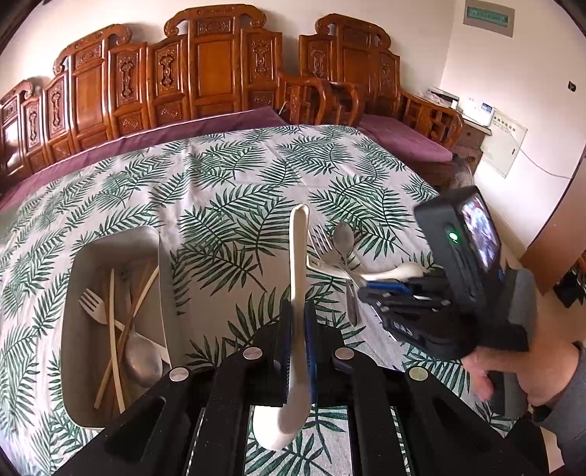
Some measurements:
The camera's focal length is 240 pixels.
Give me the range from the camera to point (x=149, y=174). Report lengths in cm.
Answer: 41.5 cm from the camera.
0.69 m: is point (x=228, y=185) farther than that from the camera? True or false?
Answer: false
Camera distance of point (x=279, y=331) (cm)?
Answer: Estimated at 9.0 cm.
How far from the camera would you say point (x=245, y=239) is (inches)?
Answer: The depth is 11.9 in.
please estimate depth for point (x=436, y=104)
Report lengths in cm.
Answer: Point (x=436, y=104) sits about 103.1 cm away.
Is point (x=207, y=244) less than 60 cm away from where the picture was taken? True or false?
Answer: true
